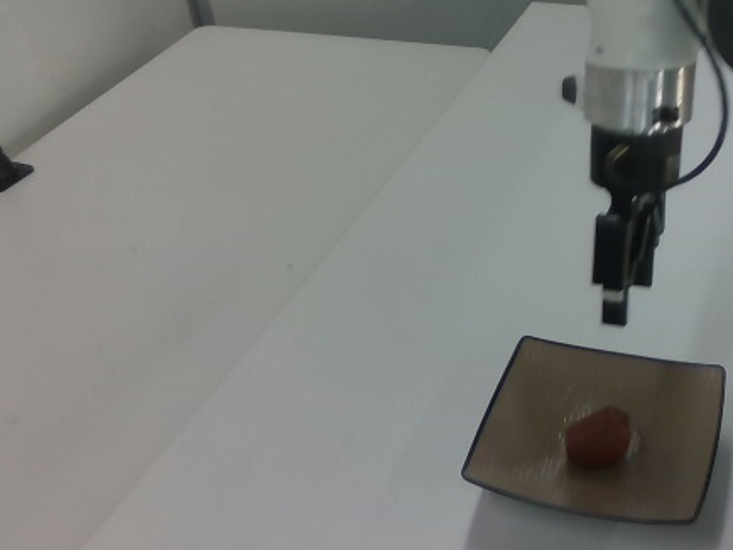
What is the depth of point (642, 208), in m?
0.859
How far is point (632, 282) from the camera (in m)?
0.947
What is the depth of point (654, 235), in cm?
90.7
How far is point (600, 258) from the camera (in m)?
0.823
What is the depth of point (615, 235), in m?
0.813
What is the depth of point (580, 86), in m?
0.843
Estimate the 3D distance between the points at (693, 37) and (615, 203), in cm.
14.2
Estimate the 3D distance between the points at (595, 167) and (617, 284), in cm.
9.9
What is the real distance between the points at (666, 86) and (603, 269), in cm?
15.7
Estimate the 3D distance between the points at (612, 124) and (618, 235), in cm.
8.8
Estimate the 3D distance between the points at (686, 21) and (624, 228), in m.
0.165
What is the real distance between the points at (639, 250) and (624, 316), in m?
0.057
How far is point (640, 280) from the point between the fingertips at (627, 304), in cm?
4.3
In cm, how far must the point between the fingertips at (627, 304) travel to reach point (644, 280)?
4.4
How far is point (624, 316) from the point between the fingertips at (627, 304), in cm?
5.2
